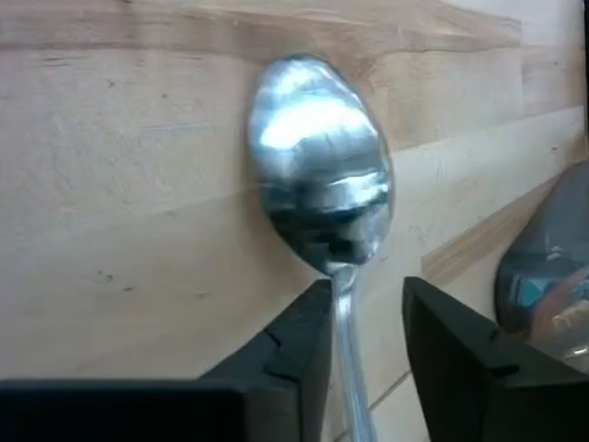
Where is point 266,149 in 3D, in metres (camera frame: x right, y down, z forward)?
(-0.006, -0.017, 0.098)

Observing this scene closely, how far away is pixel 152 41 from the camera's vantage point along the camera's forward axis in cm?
8.3

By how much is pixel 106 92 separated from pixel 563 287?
0.711ft

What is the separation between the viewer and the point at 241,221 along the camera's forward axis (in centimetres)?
9.7

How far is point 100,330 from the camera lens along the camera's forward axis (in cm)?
7.9

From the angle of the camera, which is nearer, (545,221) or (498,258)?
(498,258)

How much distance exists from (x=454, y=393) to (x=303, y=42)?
0.302 ft

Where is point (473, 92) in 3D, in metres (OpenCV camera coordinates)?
(0.080, -0.058, 0.172)

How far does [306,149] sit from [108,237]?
48mm

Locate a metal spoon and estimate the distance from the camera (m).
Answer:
(319, 161), 0.100 m

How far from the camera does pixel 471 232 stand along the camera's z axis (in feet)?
0.57

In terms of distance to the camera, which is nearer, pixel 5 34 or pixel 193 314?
pixel 5 34

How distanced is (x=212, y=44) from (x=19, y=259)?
5.7 cm

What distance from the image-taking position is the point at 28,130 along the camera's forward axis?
71mm

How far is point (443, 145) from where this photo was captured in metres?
0.16

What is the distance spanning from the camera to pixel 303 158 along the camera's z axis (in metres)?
0.10

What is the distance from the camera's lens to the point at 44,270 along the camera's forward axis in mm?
73

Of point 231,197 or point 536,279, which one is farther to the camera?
point 536,279
